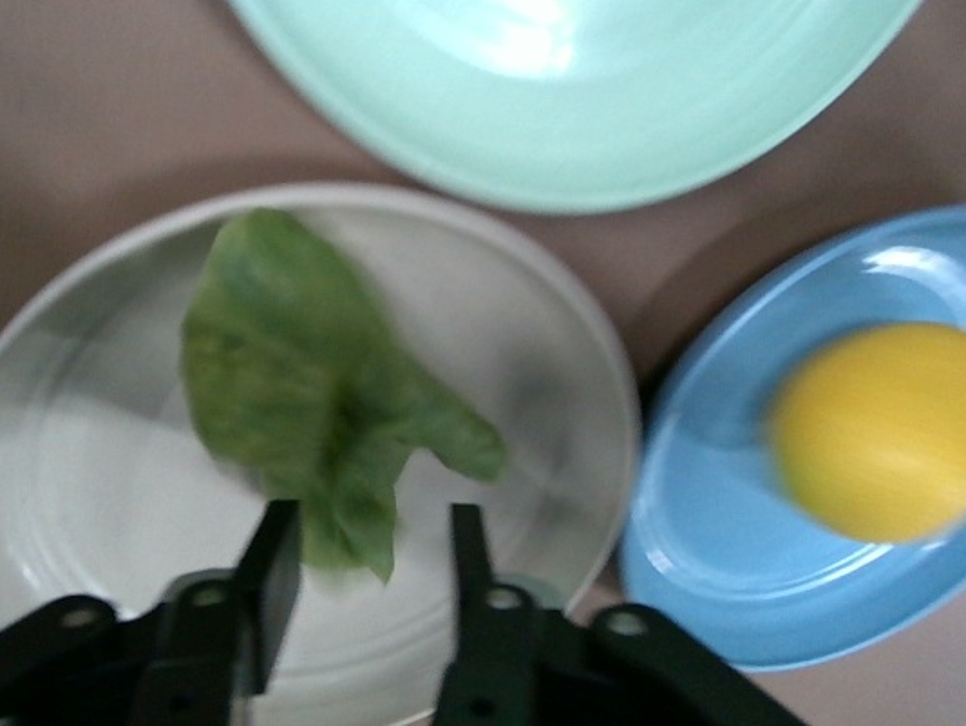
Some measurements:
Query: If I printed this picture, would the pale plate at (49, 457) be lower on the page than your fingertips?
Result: No.
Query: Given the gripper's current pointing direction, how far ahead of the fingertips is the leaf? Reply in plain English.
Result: In the pointing direction, the distance still to close between the jaws and the leaf is 20mm.
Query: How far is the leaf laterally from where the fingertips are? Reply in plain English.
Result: The left/right displacement of the leaf relative to the tool tip is 18mm to the left.
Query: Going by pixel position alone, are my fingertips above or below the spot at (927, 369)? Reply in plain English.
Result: In the frame, the fingertips are below the spot at (927, 369).
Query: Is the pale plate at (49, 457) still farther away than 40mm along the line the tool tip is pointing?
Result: no
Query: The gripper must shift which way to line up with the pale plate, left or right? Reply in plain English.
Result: To grasp the pale plate, the jaws have to slide left.
